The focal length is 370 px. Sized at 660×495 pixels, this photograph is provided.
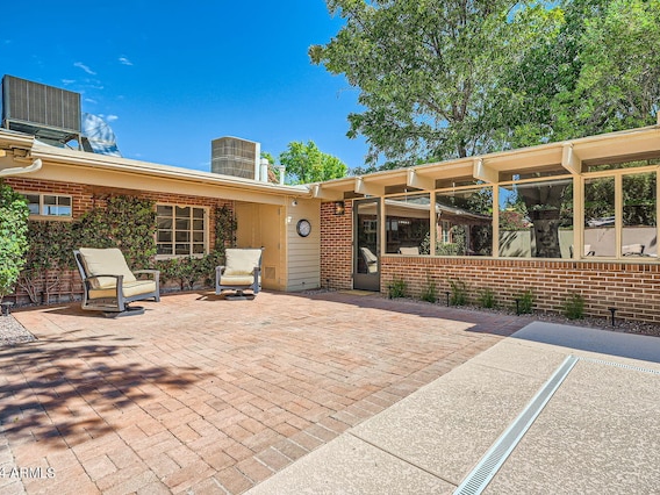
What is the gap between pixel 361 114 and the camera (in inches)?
548

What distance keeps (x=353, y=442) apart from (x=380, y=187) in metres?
6.68

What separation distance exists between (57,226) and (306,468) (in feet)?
24.6

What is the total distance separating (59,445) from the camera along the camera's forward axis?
220 cm

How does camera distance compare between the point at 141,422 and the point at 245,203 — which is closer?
the point at 141,422

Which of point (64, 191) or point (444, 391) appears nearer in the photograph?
point (444, 391)

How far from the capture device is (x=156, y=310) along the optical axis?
6.38 meters

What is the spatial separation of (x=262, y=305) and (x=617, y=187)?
6174 millimetres

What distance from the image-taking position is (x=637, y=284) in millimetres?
5091

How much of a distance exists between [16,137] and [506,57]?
40.8 feet

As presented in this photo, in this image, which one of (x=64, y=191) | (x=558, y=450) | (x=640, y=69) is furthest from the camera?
(x=640, y=69)

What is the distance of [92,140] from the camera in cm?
914

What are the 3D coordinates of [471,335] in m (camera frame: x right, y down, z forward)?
(1.79, 1.11, 4.60)

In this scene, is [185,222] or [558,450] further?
[185,222]

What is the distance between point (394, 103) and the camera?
1281cm

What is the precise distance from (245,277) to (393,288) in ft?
10.1

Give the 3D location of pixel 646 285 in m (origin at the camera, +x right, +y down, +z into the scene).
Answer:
(4.47, 0.53, 5.02)

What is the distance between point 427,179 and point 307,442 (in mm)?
6084

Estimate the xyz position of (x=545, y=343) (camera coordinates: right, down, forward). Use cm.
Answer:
(250, 111, 417)

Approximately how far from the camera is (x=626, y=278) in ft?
17.0

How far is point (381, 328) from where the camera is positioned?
5052mm

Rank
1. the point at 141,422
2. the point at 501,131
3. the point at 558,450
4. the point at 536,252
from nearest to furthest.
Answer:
the point at 558,450
the point at 141,422
the point at 536,252
the point at 501,131

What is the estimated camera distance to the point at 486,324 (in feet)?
17.0
